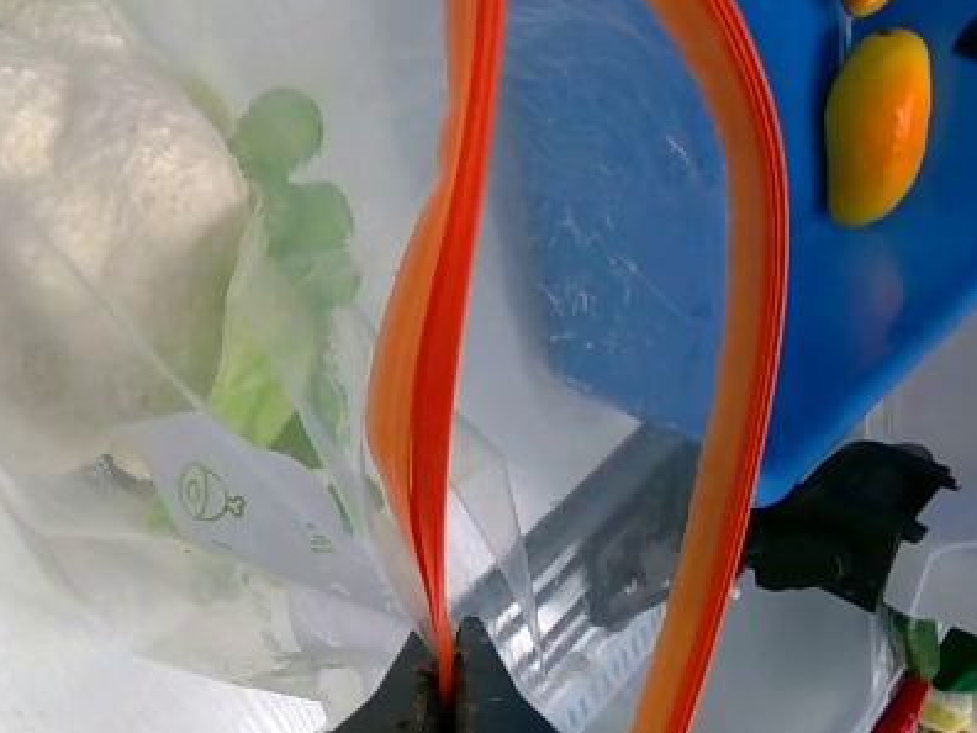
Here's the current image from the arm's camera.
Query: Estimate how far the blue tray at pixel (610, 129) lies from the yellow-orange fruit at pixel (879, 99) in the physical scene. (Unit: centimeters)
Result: Around 30.0 cm.
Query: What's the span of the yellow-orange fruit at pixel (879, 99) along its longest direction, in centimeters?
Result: Around 11.2 cm.
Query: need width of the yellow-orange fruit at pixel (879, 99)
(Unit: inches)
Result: Around 2.5 in.
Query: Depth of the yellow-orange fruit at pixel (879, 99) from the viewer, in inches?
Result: Around 23.6 in.
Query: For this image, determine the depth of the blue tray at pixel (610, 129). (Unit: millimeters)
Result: Around 398 mm.
